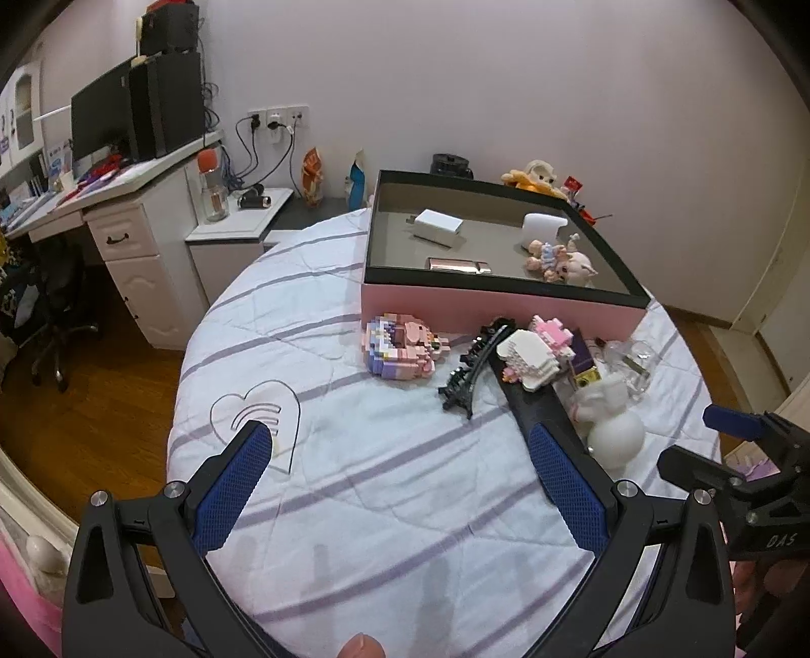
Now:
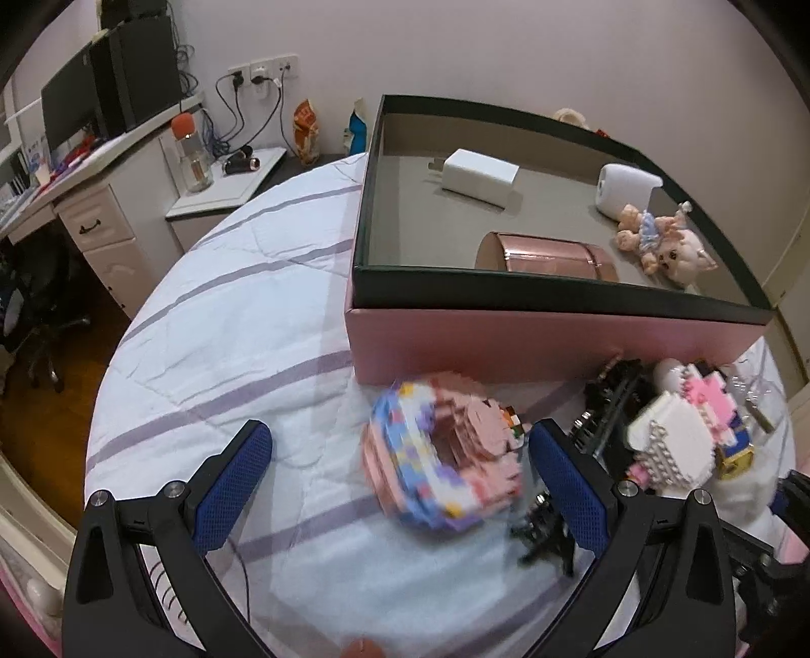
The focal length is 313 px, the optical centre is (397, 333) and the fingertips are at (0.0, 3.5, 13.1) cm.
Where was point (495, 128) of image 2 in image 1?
[456, 193]
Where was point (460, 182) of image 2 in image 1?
[424, 232]
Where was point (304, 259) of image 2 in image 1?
[332, 272]
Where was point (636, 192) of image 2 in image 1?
[545, 231]
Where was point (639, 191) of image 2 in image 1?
[547, 230]
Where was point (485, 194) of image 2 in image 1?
[439, 239]
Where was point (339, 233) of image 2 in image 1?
[352, 259]
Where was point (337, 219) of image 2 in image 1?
[350, 251]
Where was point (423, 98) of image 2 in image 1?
[407, 173]
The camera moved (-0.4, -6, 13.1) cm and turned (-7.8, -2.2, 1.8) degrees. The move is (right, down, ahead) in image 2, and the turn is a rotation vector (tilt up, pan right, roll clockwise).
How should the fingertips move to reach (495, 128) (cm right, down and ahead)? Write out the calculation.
In image 1: (456, 193)
Lens distortion: too large to triangulate
Estimated depth ≈ 23.4 cm
Right of the camera ≈ 9.1 cm
Down from the camera ≈ -19.0 cm
From the fingertips = (right, down, depth) − fingertips = (9.1, -19.0, 23.4) − (0.0, 3.5, 13.1) = (9.1, -22.5, 10.3) cm
Between the fingers? no
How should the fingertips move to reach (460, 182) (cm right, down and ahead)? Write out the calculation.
In image 1: (424, 232)
Lens distortion: too large to triangulate
Estimated depth ≈ 20.0 cm
Right of the camera ≈ 4.5 cm
Down from the camera ≈ -10.6 cm
From the fingertips = (right, down, depth) − fingertips = (4.5, -10.6, 20.0) − (0.0, 3.5, 13.1) = (4.5, -14.1, 6.9) cm
Between the fingers? no
